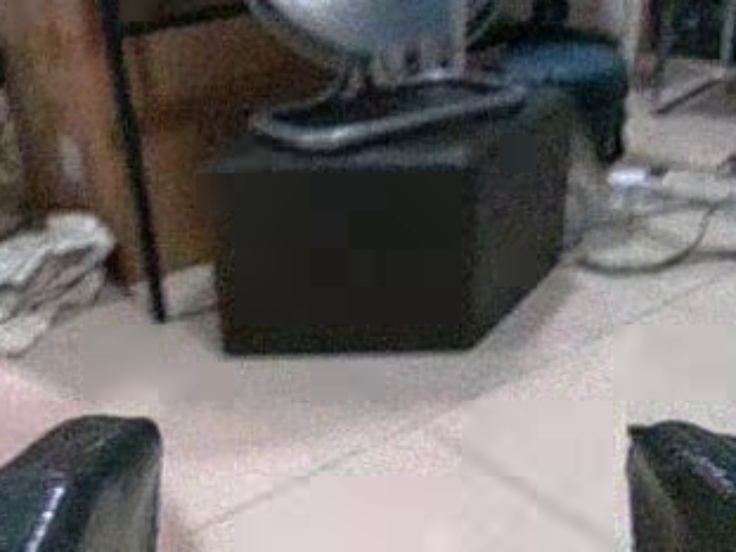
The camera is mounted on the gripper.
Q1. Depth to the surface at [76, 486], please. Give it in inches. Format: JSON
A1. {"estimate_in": 3.0}

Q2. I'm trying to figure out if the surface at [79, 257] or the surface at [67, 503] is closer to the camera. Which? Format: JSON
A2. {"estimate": "surface at [67, 503]"}

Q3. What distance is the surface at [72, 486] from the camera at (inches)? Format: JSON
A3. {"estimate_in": 3.0}

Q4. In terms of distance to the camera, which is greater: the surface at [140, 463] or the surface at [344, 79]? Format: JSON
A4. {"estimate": "surface at [344, 79]"}

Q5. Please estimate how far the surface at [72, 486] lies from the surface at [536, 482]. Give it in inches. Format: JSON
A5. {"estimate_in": 42.5}

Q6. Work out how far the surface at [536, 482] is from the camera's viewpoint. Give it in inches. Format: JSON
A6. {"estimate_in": 43.6}

